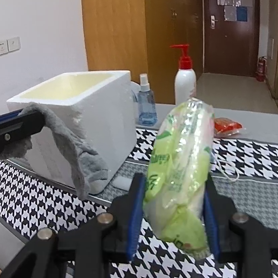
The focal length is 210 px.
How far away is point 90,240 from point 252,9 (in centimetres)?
395.4

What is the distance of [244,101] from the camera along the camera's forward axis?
2.392 metres

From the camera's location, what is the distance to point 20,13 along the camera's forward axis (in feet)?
3.217

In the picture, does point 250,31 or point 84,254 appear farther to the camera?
point 250,31

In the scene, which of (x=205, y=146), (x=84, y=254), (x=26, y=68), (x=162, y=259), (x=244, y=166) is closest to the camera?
(x=84, y=254)

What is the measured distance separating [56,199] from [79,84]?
23.7cm

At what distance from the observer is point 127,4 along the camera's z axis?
1286 mm

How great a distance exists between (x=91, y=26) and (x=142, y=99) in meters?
1.375

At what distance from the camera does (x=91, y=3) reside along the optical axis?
4.562 feet

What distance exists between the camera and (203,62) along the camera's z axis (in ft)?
11.741

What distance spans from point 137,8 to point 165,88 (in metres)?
0.841

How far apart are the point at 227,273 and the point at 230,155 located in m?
0.238

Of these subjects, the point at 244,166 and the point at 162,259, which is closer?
the point at 162,259

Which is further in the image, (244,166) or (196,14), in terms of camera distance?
(196,14)

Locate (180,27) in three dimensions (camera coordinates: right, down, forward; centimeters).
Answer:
(43.4, -126.8, 205.6)

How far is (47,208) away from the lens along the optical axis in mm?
313

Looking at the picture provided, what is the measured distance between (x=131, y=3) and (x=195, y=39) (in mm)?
1885

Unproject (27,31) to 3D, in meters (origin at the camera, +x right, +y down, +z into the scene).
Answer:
(-0.769, -0.677, 1.078)

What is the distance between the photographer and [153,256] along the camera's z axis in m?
0.227

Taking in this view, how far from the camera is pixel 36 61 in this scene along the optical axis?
4.026ft

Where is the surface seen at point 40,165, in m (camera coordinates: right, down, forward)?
(-0.187, 0.050, 0.355)

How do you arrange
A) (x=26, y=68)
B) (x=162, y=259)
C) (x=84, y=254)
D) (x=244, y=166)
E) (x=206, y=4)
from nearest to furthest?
(x=84, y=254) < (x=162, y=259) < (x=244, y=166) < (x=26, y=68) < (x=206, y=4)

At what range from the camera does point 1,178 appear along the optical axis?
387mm
